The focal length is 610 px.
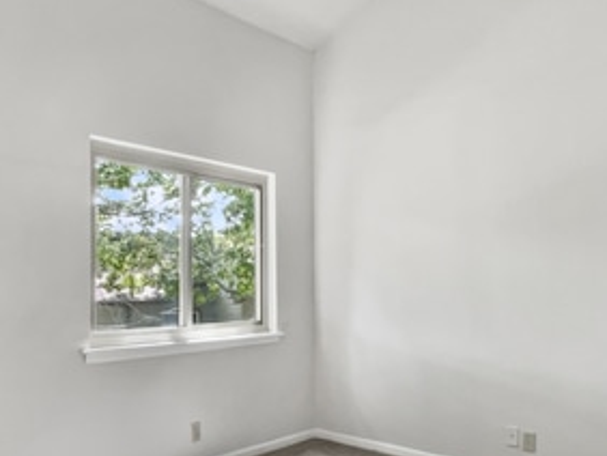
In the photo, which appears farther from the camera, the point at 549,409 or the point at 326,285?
the point at 326,285

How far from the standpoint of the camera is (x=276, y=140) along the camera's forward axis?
4664 millimetres

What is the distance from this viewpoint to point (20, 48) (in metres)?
3.20

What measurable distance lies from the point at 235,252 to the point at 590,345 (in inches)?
95.1

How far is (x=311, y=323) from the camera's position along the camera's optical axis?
15.7 feet

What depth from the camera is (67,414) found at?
3.13 m

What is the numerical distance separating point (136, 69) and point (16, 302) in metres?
1.53

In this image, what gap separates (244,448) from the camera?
13.4 ft

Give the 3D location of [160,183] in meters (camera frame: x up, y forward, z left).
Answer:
(0.25, 3.99, 0.92)

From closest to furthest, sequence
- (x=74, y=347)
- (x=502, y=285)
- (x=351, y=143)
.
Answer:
(x=74, y=347) → (x=502, y=285) → (x=351, y=143)

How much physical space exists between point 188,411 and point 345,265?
1650 mm

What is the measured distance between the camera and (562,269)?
3597 millimetres

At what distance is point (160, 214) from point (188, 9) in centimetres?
128

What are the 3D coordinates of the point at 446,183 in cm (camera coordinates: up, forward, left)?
(25, 417, -94)

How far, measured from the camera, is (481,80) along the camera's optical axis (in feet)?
13.4

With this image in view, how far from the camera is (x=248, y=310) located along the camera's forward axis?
4.52 metres

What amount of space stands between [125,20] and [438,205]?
2.22m

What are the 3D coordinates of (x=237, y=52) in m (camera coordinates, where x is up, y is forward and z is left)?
(1.14, 4.43, 0.45)

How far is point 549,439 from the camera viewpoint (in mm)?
3498

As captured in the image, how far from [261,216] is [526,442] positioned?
2440 millimetres

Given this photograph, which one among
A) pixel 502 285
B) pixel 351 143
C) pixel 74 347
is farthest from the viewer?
pixel 351 143

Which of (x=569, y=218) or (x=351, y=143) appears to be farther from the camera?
(x=351, y=143)
